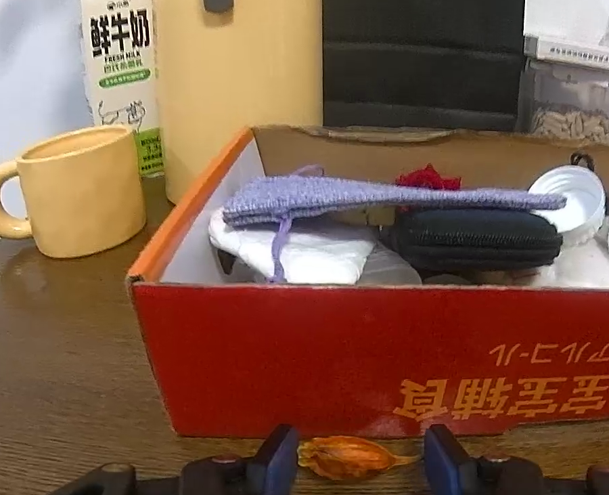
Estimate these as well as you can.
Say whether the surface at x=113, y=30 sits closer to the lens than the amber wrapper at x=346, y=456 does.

no

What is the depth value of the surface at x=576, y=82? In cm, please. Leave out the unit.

42.3

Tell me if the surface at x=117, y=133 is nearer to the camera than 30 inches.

yes

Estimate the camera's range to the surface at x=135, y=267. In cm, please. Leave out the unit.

16.4

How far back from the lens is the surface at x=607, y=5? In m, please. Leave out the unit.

0.495

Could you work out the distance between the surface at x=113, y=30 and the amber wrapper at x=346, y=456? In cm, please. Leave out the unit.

44.1

